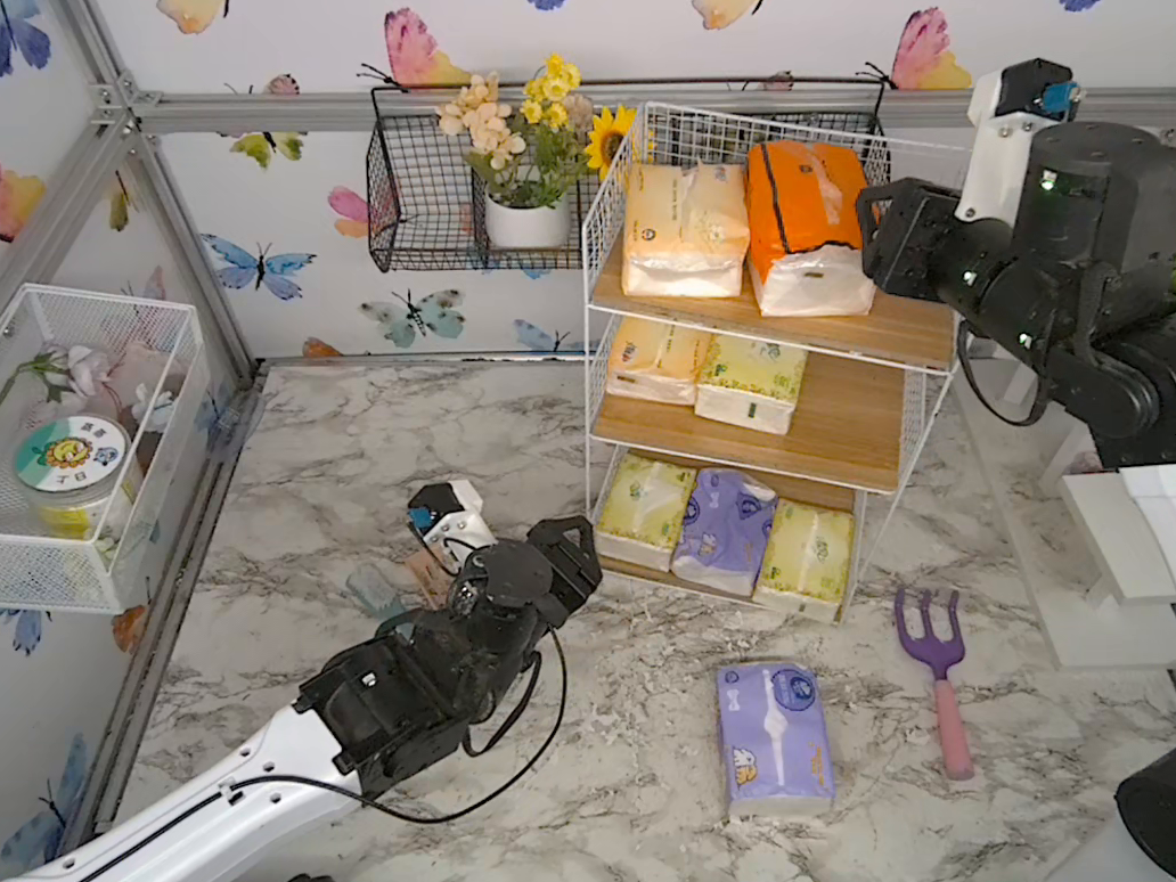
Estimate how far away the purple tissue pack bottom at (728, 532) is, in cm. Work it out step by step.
Endpoints: (683, 520), (772, 544)
Real span ≈ 10.6 cm
Span in pixels = √((772 − 683)² + (544 − 520)²) = 92 px
Focal length ≈ 860 px
Depth = focal length × real span / span in pixels = 860 × 10.6 / 92 = 99.1 cm
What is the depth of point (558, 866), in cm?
81.5
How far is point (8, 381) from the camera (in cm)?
72.9
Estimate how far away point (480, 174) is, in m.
0.884
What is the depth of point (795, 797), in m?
0.806
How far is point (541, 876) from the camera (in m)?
0.812
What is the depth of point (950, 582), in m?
1.012
